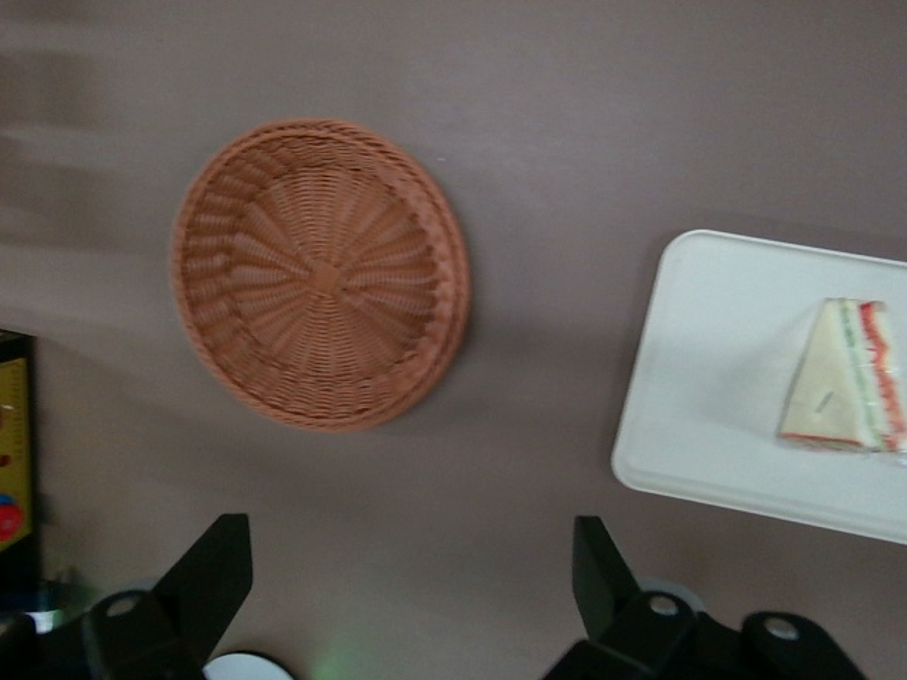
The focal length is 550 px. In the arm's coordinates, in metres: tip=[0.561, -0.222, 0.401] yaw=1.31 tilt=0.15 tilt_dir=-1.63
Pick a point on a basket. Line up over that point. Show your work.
Basket: pixel (323, 272)
Spot straight below the gripper: (501, 321)
Error right in the image ≈ -0.176 m
Error up in the image ≈ 0.051 m
Image right, in the arm's axes = (cos(yaw), sin(yaw)) = (cos(1.31), sin(1.31)) = (0.258, 0.966)
Image up, in the arm's axes = (-sin(yaw), cos(yaw)) = (-0.966, 0.258)
Move = error right × image right + error up × image up = -0.176 × (0.258, 0.966) + 0.051 × (-0.966, 0.258) = (-0.095, -0.157) m
New position = tip + move = (0.561, -0.222) + (-0.095, -0.157) = (0.466, -0.379) m
Distance to move = √((-0.095)² + (-0.157)²) = 0.184 m
Lined up before moving (within 0.02 m)? 0.184 ≥ 0.02, so no
